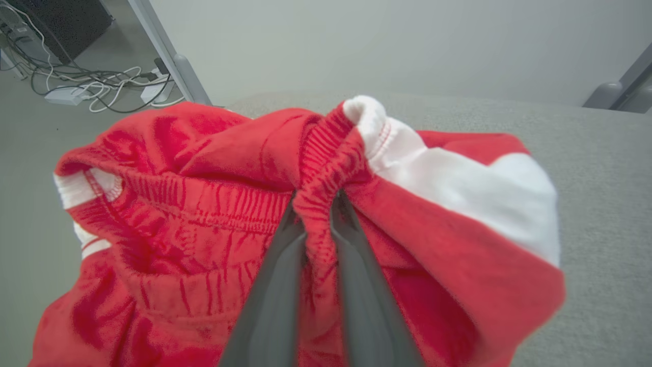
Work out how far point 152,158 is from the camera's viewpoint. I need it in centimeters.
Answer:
From the viewpoint of this photo, point 152,158 is 13.7cm away.
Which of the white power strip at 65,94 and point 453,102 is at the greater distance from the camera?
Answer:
Of the white power strip at 65,94 and point 453,102, the more distant from the viewpoint is the white power strip at 65,94.
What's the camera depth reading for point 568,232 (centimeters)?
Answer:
The estimated depth of point 568,232 from the camera is 15.5cm.
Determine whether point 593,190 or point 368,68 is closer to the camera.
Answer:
Comparing point 593,190 with point 368,68, the nearer to the camera is point 593,190.
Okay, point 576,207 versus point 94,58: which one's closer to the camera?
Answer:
From the camera's viewpoint, the closer of point 576,207 and point 94,58 is point 576,207.
